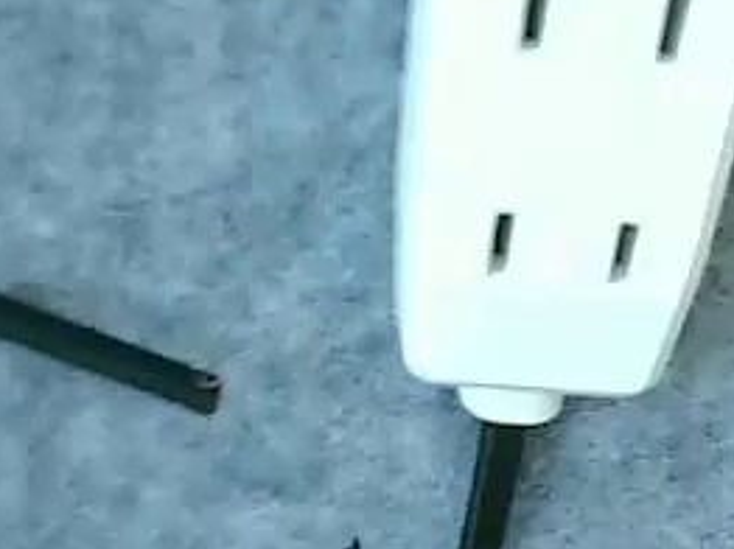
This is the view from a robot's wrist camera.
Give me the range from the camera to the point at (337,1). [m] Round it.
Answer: 0.13 m
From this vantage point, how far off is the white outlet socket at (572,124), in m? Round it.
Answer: 0.11 m
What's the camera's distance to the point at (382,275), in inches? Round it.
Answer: 6 in
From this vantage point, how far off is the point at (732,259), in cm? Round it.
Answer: 14 cm
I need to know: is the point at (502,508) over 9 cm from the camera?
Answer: yep
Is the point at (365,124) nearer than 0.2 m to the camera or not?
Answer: yep
